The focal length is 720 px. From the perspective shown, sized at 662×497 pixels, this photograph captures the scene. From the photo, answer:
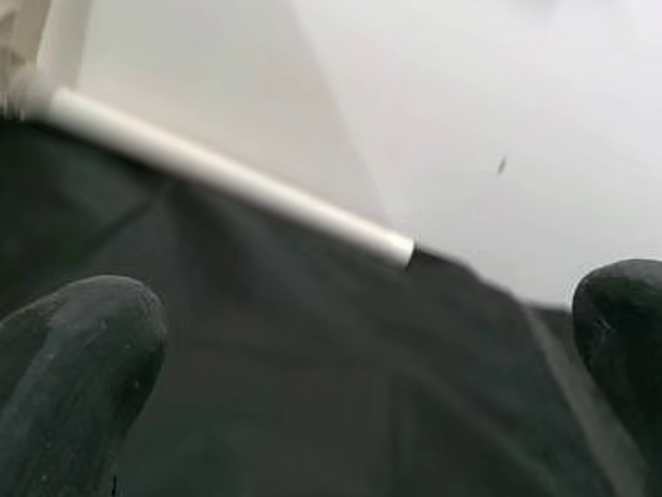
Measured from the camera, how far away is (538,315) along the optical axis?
2.168ft

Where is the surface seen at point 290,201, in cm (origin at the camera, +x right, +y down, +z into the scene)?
(-3.8, -4.3, 65.4)

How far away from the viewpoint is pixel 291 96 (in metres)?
0.68

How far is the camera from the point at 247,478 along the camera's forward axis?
0.29 meters

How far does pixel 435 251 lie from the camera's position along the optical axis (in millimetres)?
695

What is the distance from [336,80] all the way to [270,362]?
0.35 meters

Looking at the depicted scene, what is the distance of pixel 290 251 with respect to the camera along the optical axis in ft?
1.93

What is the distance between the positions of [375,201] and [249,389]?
36.0 centimetres

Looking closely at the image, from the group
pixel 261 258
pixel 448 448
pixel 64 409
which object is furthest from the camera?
pixel 261 258

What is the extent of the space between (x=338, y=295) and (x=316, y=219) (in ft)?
0.46

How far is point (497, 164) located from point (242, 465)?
1.488ft

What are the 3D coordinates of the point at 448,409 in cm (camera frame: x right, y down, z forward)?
(6.6, 9.1, 41.9)

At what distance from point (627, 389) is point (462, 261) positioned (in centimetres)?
61.0

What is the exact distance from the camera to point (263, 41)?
2.186 ft

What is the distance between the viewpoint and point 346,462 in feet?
1.08

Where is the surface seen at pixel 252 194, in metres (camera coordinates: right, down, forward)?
(-0.071, -0.050, 0.655)

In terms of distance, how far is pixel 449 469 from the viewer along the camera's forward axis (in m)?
0.36

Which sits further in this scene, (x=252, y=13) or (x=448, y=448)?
(x=252, y=13)

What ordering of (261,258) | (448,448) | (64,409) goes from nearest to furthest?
(64,409), (448,448), (261,258)

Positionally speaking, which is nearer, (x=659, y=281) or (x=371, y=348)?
(x=659, y=281)

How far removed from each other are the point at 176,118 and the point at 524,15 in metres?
0.33

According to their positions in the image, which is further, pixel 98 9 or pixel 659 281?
pixel 98 9

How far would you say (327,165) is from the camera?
0.69 metres
